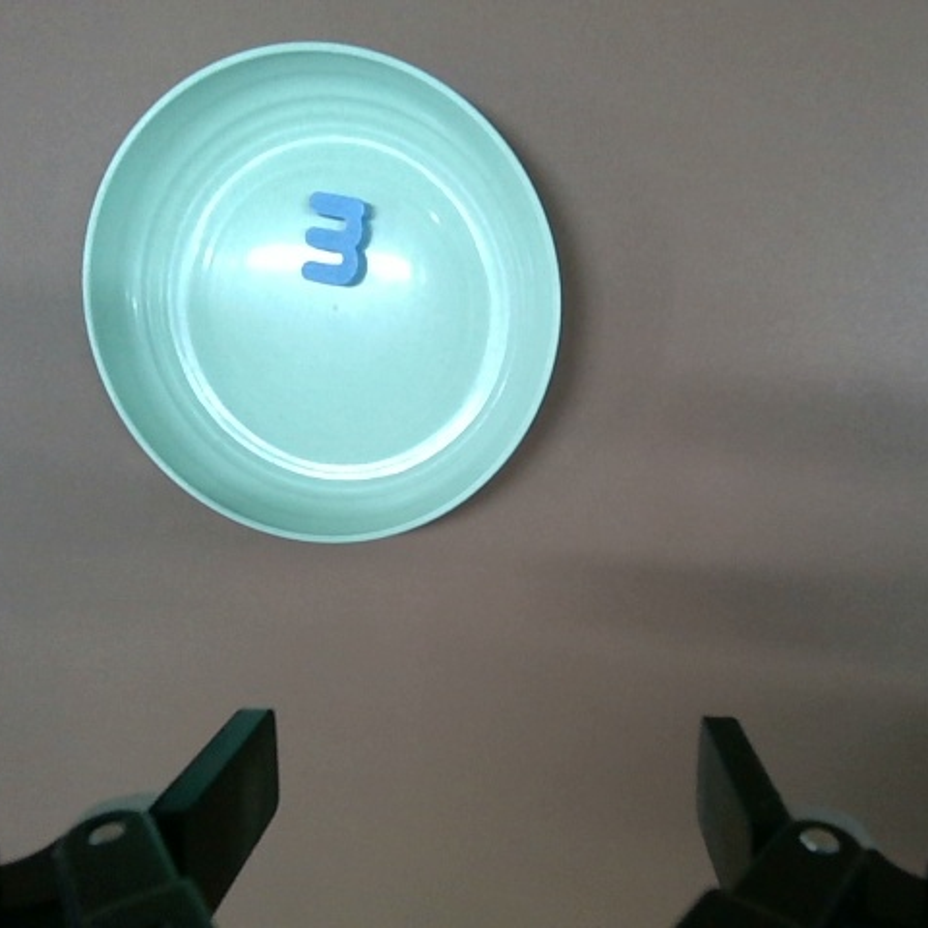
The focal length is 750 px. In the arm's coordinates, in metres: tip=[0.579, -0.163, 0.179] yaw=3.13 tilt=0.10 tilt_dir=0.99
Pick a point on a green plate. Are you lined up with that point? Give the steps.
Green plate: pixel (321, 271)
Where the gripper would land: (534, 539)
Gap right in the image ≈ -0.087 m
Gap up in the image ≈ 0.121 m
Image right, in the arm's axes = (cos(yaw), sin(yaw)) = (cos(3.13), sin(3.13)) = (-1.000, 0.012)
Image up, in the arm's axes = (-sin(yaw), cos(yaw)) = (-0.012, -1.000)
Move = gap right · image right + gap up · image up = -0.087 · (-1.000, 0.012) + 0.121 · (-0.012, -1.000) = (0.086, -0.122) m
Goal = tip + move = (0.579, -0.163) + (0.086, -0.122) = (0.665, -0.285) m
Length of the move = √(0.086² + (-0.122)²) = 0.149 m
Lined up (within 0.02 m)? 0.149 ≥ 0.02, so no
